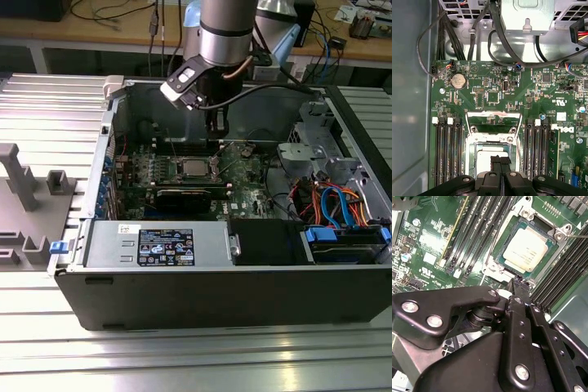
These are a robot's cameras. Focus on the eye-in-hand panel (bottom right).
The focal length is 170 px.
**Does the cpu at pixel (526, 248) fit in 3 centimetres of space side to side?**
no

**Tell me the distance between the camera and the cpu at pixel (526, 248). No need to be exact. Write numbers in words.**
twenty centimetres

